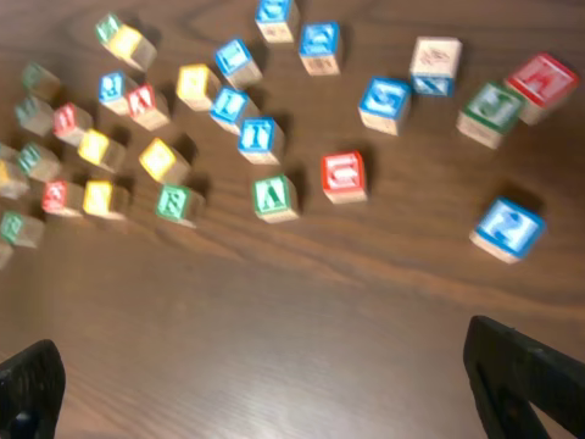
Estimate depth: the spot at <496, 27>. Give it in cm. 33.4 cm, roughly.
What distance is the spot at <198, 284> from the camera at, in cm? 36.2 cm, roughly.
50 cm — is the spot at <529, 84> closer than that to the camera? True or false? true
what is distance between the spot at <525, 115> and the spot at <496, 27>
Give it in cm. Roughly 8.3 cm in a straight line.
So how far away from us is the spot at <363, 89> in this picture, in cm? 35.4 cm from the camera.
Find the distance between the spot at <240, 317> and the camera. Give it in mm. About 344 mm.
